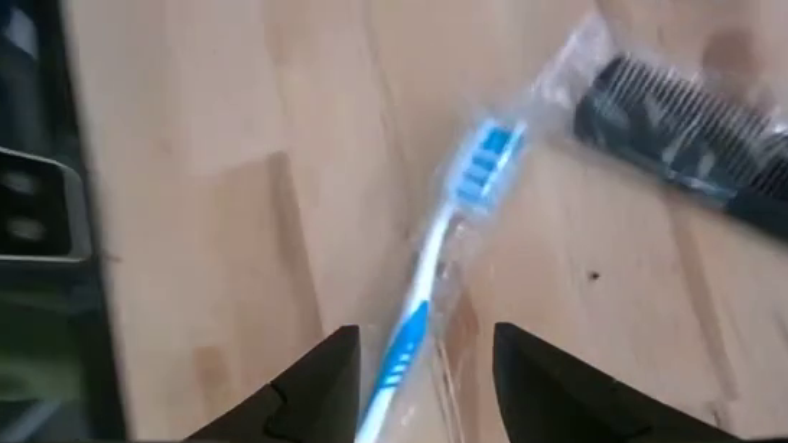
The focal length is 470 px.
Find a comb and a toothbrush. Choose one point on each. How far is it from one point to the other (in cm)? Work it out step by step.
Comb: at (759, 168), depth ≈ 13.9 cm
Toothbrush: at (481, 172), depth ≈ 15.4 cm
Difference across the image ≈ 8.2 cm
Depth difference = 15.4 - 13.9 = 1.5 cm
Total distance = √(difference across the image² + depth difference²) = √(8.2² + 1.5²) = 8.3 cm
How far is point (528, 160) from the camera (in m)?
0.162
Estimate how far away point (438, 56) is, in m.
0.171
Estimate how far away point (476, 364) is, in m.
0.164
